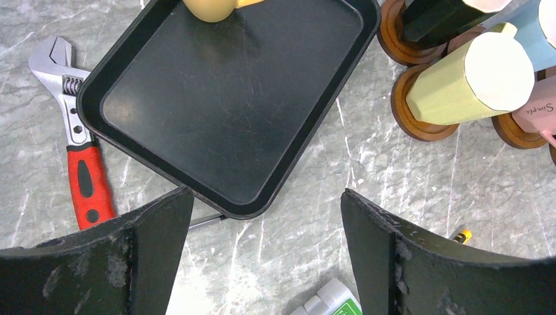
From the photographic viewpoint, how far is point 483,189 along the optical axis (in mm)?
410

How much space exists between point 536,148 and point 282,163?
0.406 m

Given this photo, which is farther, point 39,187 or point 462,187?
point 462,187

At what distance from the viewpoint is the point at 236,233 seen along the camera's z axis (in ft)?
1.110

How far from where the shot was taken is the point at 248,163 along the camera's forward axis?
0.347 metres

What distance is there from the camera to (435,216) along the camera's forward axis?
15.39 inches

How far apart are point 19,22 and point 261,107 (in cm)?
28.5

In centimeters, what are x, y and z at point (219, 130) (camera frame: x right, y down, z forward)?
(-6.9, -3.5, 34.4)

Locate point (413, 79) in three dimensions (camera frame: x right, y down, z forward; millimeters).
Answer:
(189, -110, 390)

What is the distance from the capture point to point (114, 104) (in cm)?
32.3

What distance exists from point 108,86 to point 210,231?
202mm

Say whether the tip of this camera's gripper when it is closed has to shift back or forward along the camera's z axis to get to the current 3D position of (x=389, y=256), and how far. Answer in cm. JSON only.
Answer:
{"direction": "back", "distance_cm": 6.4}

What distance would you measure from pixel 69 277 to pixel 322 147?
0.327m

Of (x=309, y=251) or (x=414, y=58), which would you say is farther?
(x=414, y=58)

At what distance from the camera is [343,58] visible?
383 mm

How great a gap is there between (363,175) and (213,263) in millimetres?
219

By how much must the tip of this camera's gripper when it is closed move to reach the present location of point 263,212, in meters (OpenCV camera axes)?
(-0.011, 0.048, 0.198)

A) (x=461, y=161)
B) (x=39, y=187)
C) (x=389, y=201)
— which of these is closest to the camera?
(x=39, y=187)

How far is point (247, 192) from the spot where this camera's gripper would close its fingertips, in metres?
0.198

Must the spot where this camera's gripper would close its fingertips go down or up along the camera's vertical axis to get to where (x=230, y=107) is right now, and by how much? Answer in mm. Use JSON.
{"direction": "up", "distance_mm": 81}

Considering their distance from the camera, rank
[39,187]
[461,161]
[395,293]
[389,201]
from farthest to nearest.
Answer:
[461,161], [389,201], [39,187], [395,293]

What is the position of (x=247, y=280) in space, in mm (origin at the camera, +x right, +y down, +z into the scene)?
(-35, 144, 336)

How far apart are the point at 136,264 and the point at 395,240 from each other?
81 mm

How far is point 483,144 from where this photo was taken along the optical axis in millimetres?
417

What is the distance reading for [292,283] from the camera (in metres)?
0.346

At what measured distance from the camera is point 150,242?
3.93 inches

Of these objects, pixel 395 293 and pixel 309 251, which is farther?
pixel 309 251
